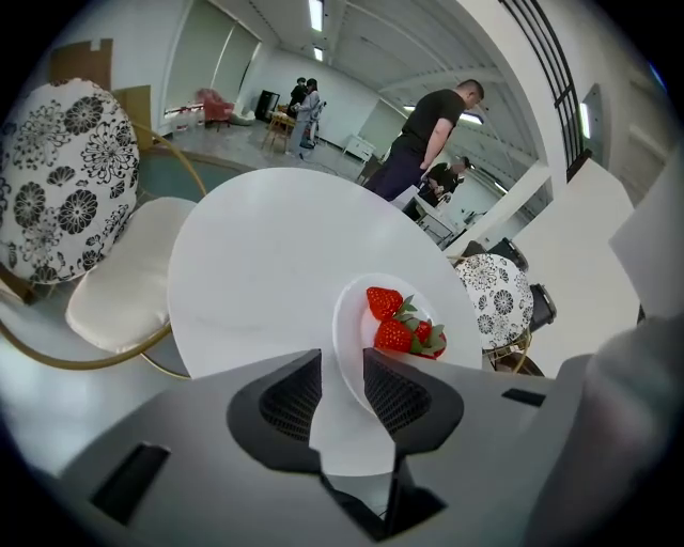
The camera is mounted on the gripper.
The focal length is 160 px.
camera range to point (364, 177) (metres) = 3.32
farther-by point (357, 137) vs point (290, 270) (metres) = 4.16
camera-to-point (372, 151) distance (metres) = 4.67
estimated 3D distance, point (364, 177) to point (270, 317) (metres) = 3.90
nearest pick (point (368, 134), point (270, 317)) = point (270, 317)
